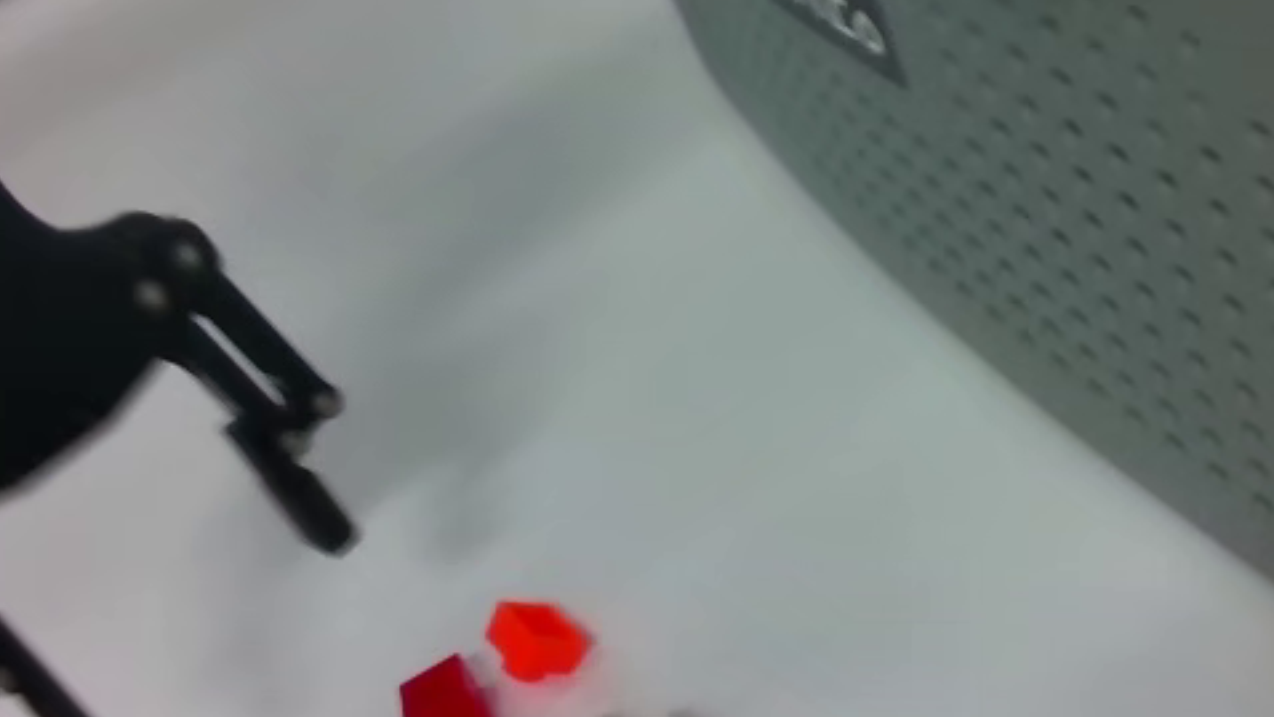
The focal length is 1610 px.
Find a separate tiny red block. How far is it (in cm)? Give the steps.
Position in the image: (537, 641)
Edges: (489, 642), (590, 642)
Apparent size = 590 − 489 = 101 px
Actual size ≈ 2.2 cm
Depth = focal length × actual size / apparent size = 1610 × 2.2 / 101 = 35.1 cm
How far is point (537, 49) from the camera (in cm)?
52.5
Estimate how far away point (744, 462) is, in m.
0.375
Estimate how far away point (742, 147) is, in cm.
45.2
